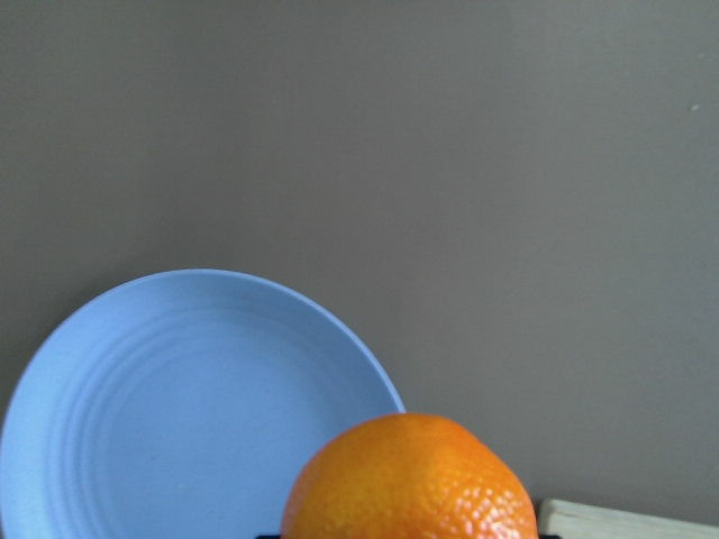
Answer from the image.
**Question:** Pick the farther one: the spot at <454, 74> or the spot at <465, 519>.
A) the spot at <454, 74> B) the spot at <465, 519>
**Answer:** A) the spot at <454, 74>

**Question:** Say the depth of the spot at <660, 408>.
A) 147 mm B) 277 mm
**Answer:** B) 277 mm

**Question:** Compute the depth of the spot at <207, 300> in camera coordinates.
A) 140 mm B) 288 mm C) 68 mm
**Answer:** B) 288 mm

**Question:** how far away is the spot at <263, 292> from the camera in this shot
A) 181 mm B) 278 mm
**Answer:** B) 278 mm

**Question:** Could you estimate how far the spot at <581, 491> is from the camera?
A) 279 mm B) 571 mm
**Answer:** A) 279 mm

